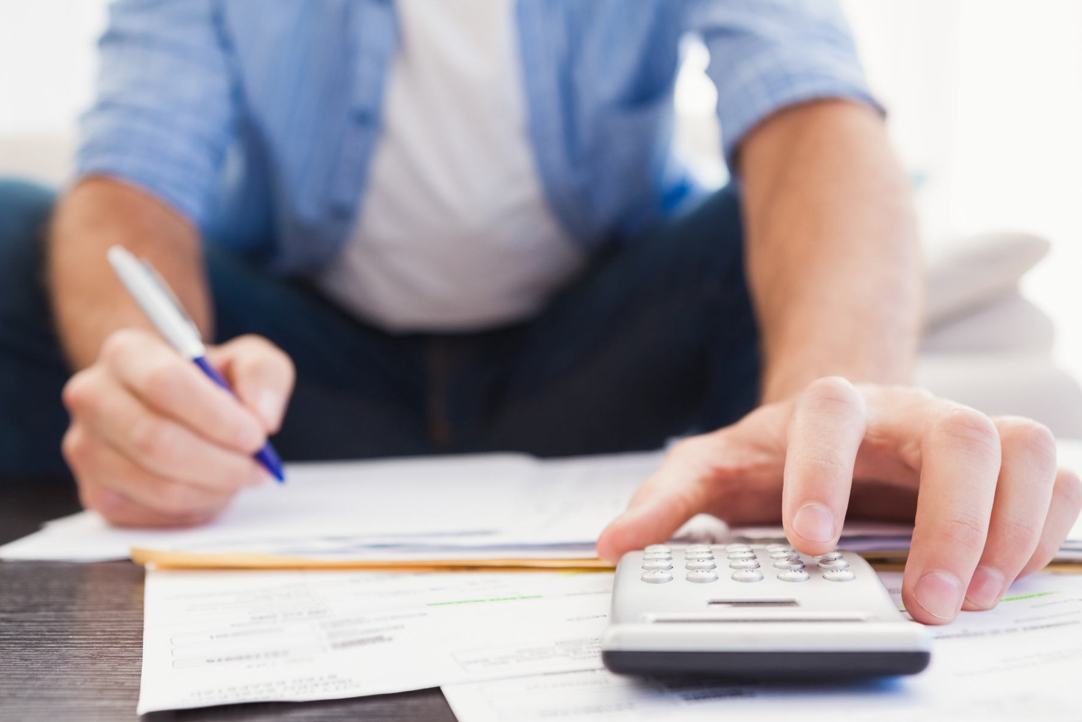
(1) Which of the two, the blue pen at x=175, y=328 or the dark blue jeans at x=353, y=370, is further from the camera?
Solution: dark blue jeans
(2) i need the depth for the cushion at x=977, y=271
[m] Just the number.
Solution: 0.940
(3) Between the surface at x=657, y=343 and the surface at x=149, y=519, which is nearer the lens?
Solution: surface at x=149, y=519
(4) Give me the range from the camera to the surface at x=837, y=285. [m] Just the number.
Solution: 0.548
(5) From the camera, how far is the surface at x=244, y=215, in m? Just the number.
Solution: 0.929
